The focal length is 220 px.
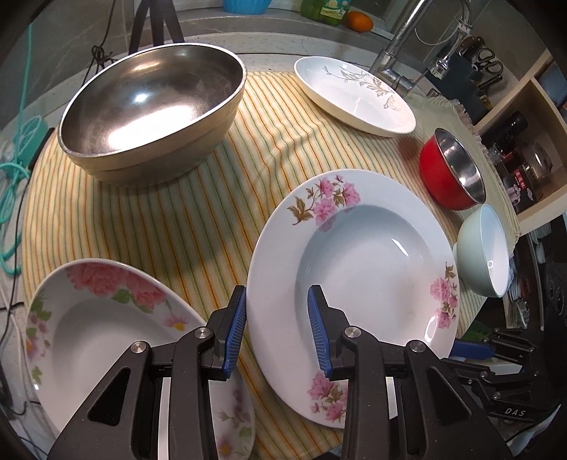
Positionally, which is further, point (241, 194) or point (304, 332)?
point (241, 194)

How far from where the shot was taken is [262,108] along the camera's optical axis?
204mm

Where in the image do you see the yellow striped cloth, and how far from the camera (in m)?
[177, 219], 0.145 m

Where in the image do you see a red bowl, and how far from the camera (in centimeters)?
[449, 169], 17.2 centimeters

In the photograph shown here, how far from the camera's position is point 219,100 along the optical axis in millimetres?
142

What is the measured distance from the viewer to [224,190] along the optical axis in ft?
0.523

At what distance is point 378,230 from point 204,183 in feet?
0.478

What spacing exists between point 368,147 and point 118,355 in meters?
0.302

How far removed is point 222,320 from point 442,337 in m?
0.191

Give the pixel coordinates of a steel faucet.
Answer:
[390,51]

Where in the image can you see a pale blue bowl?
(485, 251)

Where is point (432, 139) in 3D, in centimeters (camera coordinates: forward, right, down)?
(19.2, 17.9, -11.2)

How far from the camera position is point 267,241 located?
0.128m

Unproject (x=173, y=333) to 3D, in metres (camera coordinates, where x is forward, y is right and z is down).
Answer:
(0.105, -0.061, 0.056)

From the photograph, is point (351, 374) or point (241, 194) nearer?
point (351, 374)

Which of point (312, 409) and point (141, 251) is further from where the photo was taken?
point (141, 251)

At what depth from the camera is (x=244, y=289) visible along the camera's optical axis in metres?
0.114

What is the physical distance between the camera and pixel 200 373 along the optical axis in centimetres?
5.6

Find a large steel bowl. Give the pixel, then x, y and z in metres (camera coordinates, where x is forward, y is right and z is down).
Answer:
(152, 109), at (0.140, -0.109, -0.107)

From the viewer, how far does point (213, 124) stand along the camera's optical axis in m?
0.108

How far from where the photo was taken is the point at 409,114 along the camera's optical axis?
23.7cm

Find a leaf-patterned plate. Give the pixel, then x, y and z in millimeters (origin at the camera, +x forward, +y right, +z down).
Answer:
(354, 96), at (263, 111, -207)

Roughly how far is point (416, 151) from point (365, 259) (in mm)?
205
